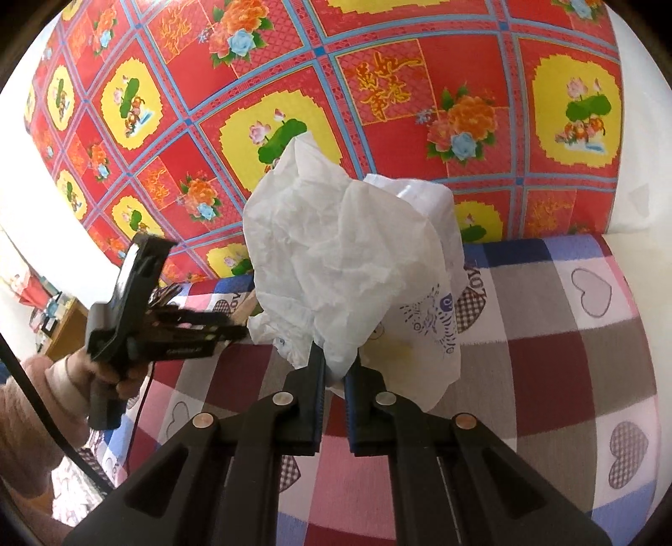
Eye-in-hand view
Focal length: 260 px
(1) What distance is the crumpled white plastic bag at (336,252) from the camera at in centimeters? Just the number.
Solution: 8.7
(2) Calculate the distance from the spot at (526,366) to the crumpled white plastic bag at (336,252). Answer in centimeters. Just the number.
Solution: 17.5
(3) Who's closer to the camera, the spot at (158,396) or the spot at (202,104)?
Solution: spot at (202,104)
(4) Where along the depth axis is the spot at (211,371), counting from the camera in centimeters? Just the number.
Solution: 26.4
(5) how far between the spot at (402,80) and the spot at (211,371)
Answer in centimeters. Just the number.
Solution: 34.5
